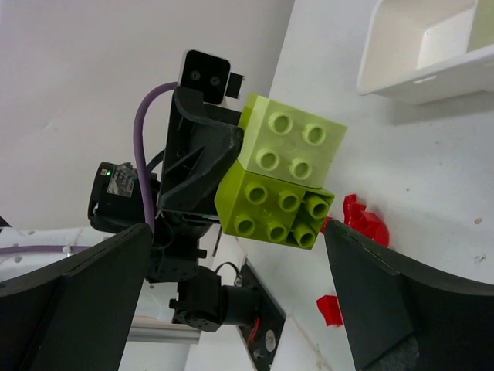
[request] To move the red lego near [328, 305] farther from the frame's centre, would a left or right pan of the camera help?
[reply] Left.
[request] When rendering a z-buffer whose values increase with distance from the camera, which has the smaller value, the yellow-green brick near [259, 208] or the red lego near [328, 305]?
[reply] The yellow-green brick.
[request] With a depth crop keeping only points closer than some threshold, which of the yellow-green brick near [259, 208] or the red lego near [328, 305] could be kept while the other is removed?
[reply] The yellow-green brick.
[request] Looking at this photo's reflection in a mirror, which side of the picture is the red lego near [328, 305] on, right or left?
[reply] Left.
